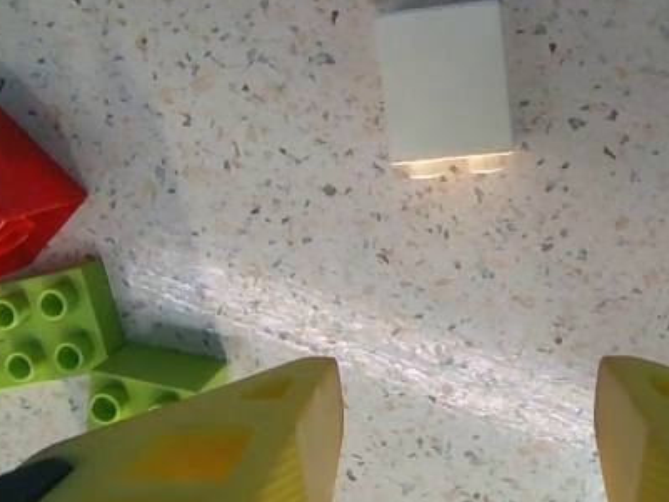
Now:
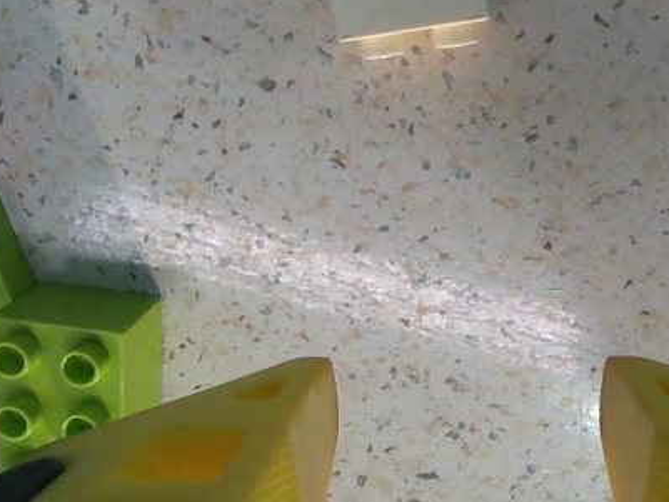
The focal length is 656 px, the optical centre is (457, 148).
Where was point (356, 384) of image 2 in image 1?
[386, 451]
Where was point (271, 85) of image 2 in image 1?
[332, 191]
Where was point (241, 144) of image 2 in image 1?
[304, 237]
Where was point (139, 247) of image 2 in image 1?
[213, 318]
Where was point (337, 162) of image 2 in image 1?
[383, 258]
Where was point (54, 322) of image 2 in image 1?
[140, 378]
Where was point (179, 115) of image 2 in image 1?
[255, 211]
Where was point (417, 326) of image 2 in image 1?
[443, 403]
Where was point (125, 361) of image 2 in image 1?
hidden
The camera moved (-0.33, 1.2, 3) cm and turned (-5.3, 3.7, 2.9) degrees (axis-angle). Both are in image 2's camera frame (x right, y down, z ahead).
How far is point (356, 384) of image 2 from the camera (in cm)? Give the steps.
In image 1: (386, 451)
Lens distortion: small
With the camera's turn undone = (386, 451) rotated by (5.3, -3.7, -2.9) degrees = (360, 386)
Disparity in x = 360 - 356 = 4 px, too small to triangulate
Depth ≈ 16.8 cm
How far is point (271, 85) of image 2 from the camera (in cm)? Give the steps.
In image 1: (332, 191)
Lens distortion: small
With the camera's turn undone = (332, 191) rotated by (5.3, -3.7, -2.9) degrees = (289, 138)
Disparity in y = 138 - 85 = 53 px
Pixels from centre = 138 - 148 = -10 px
Depth = (focal length × move down - pixels from centre × move ahead) / disparity = (656 × 1.2 - (-10) × 3) / 53 = (787.2 - (-30)) / 53 = 817.2 / 53 = 15.4 cm
